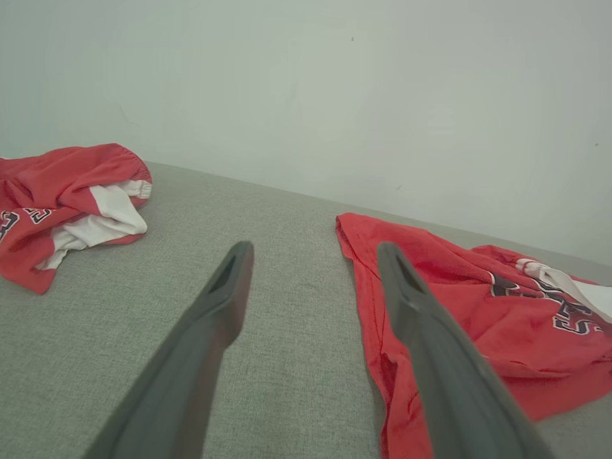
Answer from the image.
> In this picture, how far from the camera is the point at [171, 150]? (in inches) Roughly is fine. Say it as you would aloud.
Twenty-five inches
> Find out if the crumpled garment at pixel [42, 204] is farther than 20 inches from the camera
No
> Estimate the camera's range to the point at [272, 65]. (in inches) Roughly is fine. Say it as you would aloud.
Twenty-three inches
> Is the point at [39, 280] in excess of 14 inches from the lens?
No
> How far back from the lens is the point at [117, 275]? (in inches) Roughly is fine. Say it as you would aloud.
Ten inches
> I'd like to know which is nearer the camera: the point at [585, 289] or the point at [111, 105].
The point at [585, 289]
